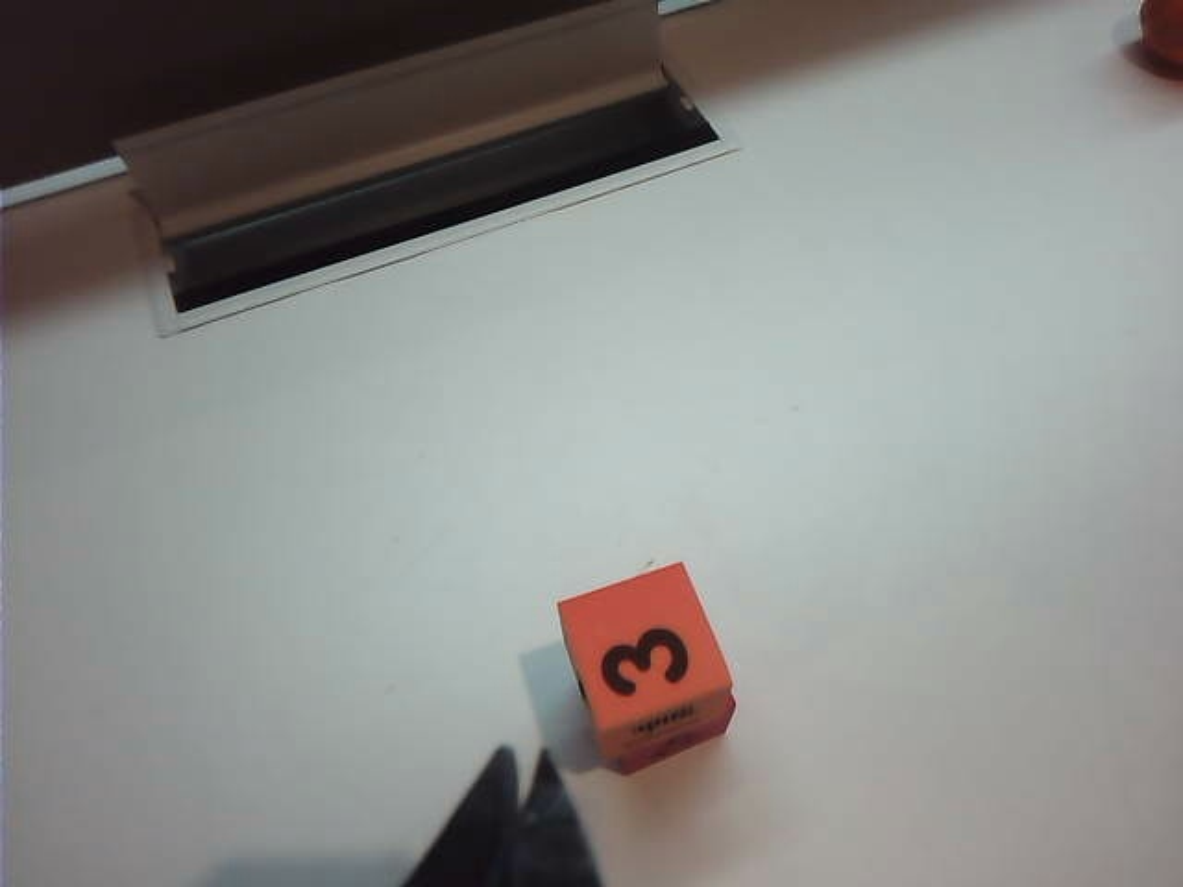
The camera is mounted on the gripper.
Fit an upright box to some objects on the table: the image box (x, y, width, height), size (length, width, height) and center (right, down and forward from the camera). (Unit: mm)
orange cube: [558, 564, 178, 208]; [53, 52, 100]; [21, 100, 345] mm

